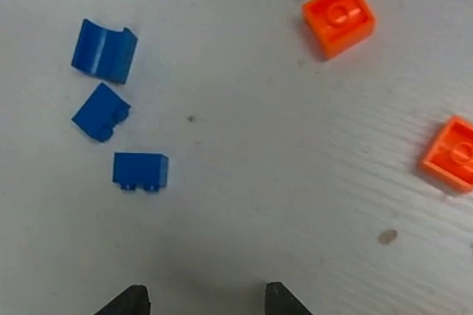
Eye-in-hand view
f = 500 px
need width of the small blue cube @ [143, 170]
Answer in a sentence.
To grasp the small blue cube @ [143, 170], the gripper must open about 10 mm.
